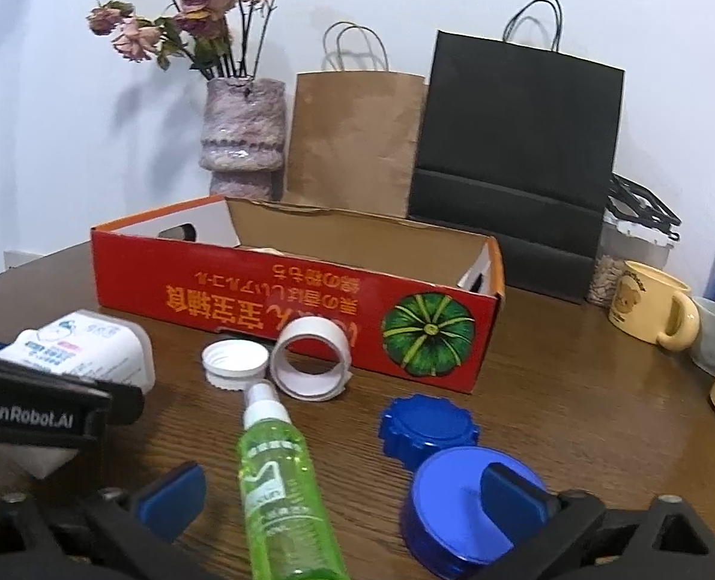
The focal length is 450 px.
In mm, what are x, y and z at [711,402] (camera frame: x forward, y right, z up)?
(327, 351, -93)

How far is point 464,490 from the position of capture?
0.553 ft

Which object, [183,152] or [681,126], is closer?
[681,126]

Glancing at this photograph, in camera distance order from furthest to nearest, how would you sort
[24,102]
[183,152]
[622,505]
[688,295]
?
[24,102] → [183,152] → [688,295] → [622,505]

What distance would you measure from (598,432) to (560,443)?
43 millimetres

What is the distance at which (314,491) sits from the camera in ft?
0.51

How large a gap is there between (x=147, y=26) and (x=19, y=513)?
71.1 centimetres

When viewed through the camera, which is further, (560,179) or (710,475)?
(560,179)

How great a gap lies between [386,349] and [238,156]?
1.528 ft

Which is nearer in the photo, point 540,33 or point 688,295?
point 688,295

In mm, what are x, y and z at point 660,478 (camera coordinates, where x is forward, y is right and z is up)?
(220, 198, -112)

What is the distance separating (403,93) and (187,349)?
48.9 cm

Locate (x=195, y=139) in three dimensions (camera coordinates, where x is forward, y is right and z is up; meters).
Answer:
(0.791, -0.306, 0.301)

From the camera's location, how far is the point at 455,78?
0.54 meters

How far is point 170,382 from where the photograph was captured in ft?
0.86

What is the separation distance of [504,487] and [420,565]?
0.07m

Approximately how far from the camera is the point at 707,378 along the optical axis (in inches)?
14.95

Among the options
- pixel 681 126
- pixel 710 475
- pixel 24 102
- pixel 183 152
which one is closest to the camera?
pixel 710 475

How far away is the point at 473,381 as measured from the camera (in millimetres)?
287

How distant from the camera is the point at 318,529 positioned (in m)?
0.14

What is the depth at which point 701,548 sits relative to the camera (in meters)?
0.06

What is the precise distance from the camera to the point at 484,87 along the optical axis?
52.9 centimetres

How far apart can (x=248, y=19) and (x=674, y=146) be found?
661 millimetres
